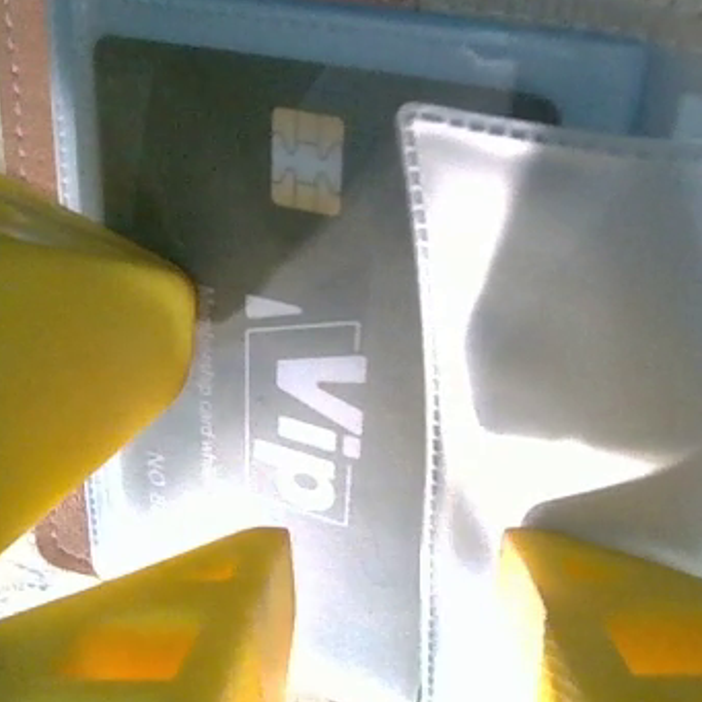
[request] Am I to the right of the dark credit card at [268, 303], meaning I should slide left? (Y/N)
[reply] Y.
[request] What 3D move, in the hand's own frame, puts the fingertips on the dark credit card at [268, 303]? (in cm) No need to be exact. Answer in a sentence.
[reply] Measured from the fingertips in the gripper's frame, the dark credit card at [268, 303] lies 1 cm left, 3 cm up and 1 cm forward.
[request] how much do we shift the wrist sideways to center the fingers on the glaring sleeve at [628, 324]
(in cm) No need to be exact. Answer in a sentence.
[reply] The lateral offset of the glaring sleeve at [628, 324] from the gripper fingertips is 2 cm right.
